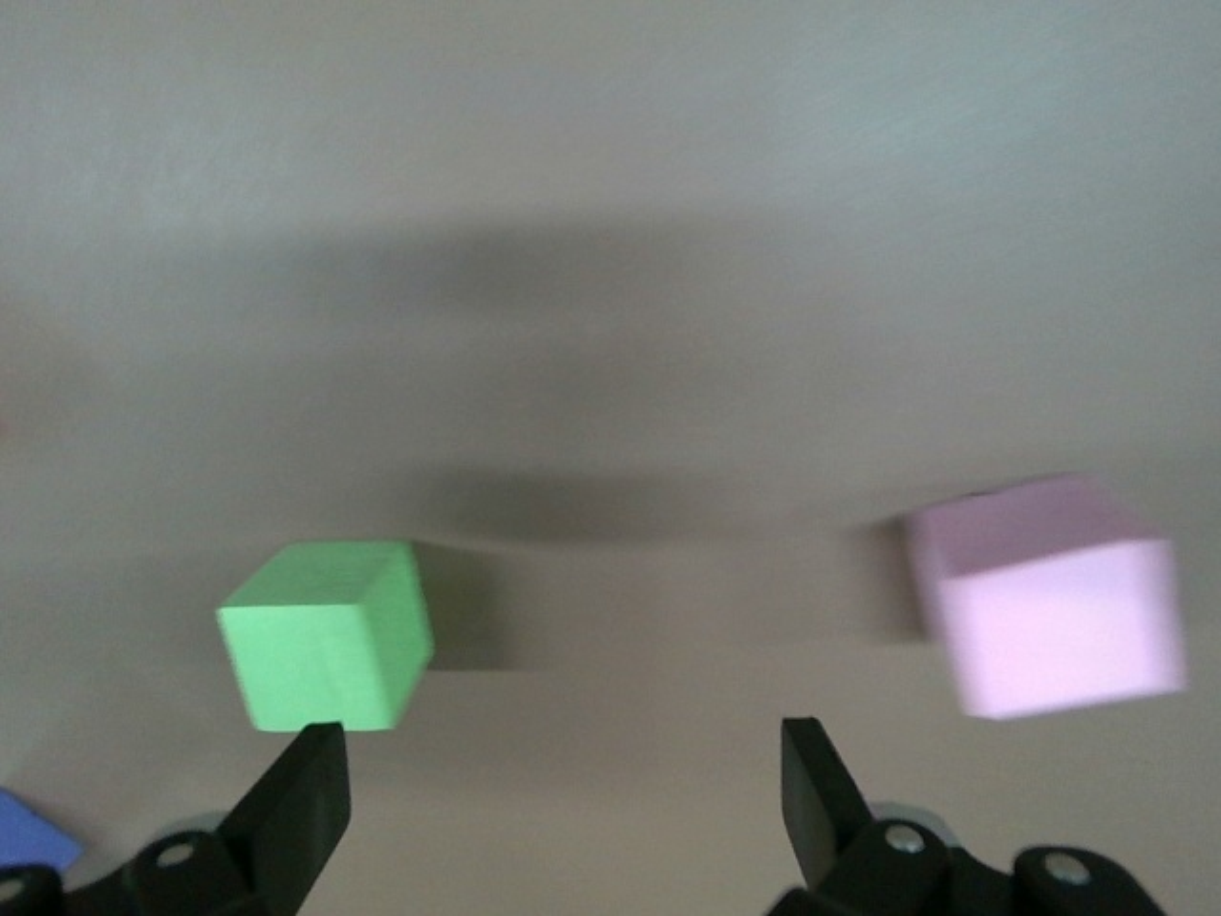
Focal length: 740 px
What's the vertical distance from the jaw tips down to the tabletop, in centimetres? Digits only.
15.8

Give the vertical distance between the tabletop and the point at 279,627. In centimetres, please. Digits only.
6.0

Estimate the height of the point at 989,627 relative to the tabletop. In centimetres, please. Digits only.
5.5

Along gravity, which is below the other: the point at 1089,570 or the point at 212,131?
point at 212,131

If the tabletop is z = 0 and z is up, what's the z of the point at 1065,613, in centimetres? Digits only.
5.6

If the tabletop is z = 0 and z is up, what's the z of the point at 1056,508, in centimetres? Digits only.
1.7

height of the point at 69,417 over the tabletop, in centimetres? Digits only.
0.0

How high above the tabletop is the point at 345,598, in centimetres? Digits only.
5.4

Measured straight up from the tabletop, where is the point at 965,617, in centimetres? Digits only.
5.4

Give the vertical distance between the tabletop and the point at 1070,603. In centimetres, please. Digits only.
5.6

